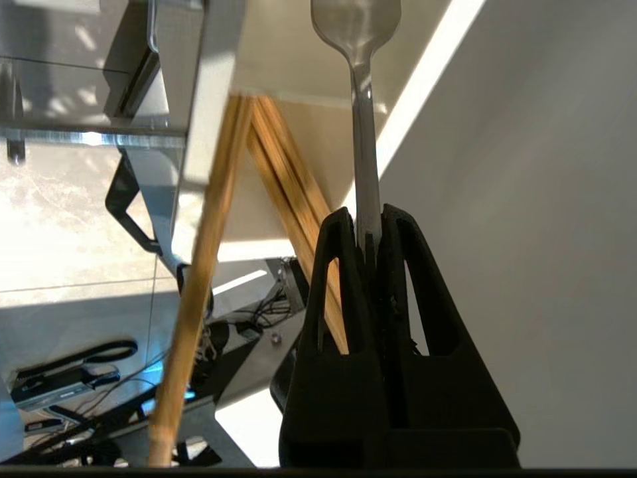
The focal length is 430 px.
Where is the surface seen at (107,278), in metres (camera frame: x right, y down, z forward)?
(-0.538, 0.102, 1.101)

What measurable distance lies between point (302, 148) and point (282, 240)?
0.044 metres

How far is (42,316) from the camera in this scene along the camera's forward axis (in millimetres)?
1132

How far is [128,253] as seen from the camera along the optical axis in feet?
3.459

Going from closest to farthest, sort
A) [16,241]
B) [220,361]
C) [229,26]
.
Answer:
[229,26] → [220,361] → [16,241]

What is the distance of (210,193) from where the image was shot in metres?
0.157

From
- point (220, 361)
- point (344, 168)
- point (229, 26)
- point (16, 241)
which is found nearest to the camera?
point (229, 26)

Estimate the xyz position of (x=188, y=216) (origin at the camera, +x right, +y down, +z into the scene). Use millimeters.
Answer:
(-48, -8, 162)

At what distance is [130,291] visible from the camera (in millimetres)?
1169

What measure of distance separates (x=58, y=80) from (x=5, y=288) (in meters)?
0.577

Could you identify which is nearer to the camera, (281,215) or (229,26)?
(229,26)

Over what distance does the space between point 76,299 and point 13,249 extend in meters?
0.241

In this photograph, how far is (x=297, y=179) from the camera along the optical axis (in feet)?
0.658

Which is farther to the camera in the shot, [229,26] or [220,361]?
[220,361]

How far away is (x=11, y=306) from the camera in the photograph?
1062 millimetres

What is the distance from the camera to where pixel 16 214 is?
2.831ft

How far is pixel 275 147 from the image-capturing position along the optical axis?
0.659 ft

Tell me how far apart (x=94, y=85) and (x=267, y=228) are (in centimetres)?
67.6

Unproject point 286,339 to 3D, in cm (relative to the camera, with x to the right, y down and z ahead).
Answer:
(-2.9, 9.5, 40.3)

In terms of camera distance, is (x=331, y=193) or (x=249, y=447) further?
(x=249, y=447)

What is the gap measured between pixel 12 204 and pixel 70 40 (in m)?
0.369

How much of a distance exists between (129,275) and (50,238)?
8.80 inches

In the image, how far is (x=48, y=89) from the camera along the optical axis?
701 millimetres
